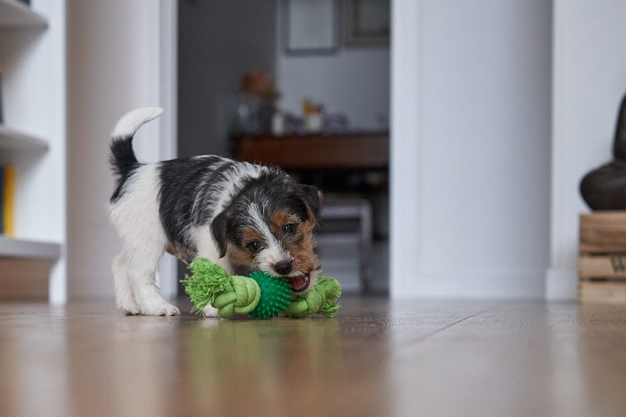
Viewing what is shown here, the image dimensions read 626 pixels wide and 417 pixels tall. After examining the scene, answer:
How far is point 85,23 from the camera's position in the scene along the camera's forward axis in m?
4.51

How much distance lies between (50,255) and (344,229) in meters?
3.56

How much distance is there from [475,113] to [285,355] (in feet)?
11.7

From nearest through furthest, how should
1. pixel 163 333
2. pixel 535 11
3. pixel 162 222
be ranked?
pixel 163 333 → pixel 162 222 → pixel 535 11

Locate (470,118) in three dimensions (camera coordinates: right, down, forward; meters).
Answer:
(0.77, -0.44, 4.25)

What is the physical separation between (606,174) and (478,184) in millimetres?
1187

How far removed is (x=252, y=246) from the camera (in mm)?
1543

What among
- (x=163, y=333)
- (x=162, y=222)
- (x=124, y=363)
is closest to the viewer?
(x=124, y=363)

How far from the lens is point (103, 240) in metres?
4.47

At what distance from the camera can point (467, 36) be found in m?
4.28

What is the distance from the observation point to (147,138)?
14.1 feet

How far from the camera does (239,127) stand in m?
6.30

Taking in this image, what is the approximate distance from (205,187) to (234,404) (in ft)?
3.79

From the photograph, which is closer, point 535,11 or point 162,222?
point 162,222

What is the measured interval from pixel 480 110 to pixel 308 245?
2.84 m

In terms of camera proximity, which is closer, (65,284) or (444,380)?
(444,380)

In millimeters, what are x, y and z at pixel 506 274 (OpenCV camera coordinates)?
(936, 318, 4218)

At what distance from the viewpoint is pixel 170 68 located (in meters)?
4.47

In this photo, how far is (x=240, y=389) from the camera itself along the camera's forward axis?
605mm

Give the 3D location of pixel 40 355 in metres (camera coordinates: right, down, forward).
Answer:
(-0.27, 0.15, 0.86)

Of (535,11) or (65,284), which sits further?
(535,11)

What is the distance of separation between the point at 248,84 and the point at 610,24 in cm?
328

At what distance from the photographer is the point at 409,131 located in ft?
14.0
